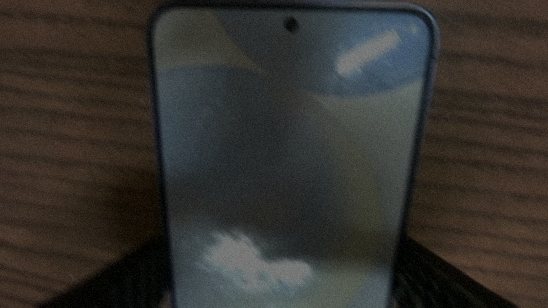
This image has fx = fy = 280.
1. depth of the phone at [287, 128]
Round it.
around 8 centimeters
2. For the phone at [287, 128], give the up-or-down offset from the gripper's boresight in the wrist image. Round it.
up 4 centimeters
